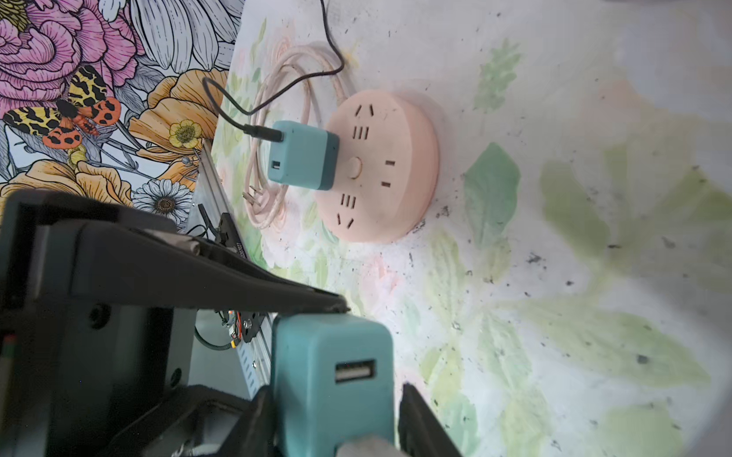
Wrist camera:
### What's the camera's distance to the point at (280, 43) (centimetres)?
About 35.6 cm

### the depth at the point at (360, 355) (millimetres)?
About 79 mm

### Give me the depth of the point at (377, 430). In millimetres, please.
About 79 mm

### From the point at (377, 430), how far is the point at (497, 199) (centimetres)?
About 13.3 cm

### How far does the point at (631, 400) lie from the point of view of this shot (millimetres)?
About 133 mm

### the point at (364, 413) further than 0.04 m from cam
Yes

